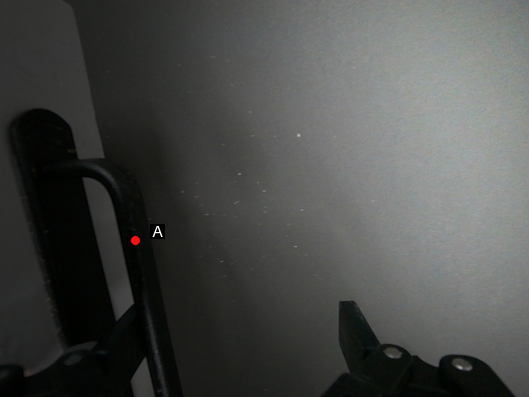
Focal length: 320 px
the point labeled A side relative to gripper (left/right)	Left
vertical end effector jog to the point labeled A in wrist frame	0.050 m up
